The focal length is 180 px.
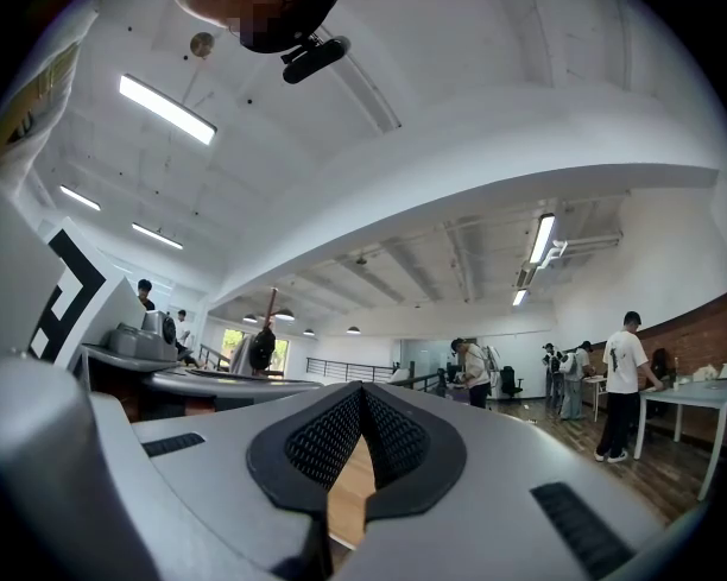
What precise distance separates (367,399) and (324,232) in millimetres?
1497

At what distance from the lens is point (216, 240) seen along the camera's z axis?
3.713 m

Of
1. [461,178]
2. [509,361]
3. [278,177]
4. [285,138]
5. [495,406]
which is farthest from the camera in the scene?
[509,361]

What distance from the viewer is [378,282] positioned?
500.6 cm

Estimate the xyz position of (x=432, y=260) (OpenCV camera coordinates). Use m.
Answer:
(1.560, -0.671, 3.837)

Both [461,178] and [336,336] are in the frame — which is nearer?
[461,178]

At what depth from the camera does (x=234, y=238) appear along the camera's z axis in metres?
3.656

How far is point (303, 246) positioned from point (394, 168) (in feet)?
3.397

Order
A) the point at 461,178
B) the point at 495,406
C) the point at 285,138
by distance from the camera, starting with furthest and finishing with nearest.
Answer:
the point at 495,406 > the point at 285,138 > the point at 461,178

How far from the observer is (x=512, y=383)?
12.578 ft

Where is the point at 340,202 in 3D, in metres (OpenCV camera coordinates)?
(-0.205, -0.784, 1.492)

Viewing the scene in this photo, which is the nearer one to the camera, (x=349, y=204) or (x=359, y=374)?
(x=349, y=204)

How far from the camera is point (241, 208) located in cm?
285.7

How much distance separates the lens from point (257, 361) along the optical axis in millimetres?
1003

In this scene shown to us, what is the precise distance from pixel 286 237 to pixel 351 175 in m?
0.982

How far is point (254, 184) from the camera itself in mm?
2406

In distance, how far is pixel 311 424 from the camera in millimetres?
66

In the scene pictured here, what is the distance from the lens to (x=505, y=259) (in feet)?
10.562

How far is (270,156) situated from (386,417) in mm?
3003

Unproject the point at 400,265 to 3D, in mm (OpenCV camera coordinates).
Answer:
(833, -557, 3909)

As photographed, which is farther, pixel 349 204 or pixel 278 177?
pixel 278 177

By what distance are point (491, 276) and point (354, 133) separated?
4.240 metres

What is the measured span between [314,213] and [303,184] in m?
0.973
